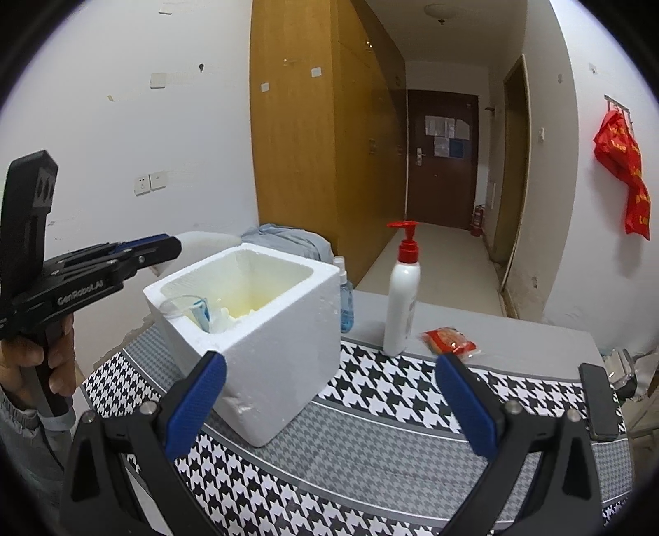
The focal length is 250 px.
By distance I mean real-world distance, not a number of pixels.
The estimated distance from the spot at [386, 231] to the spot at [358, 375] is 2.531 m.
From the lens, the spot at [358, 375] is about 0.339 m away.
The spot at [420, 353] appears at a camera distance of 0.367 m.
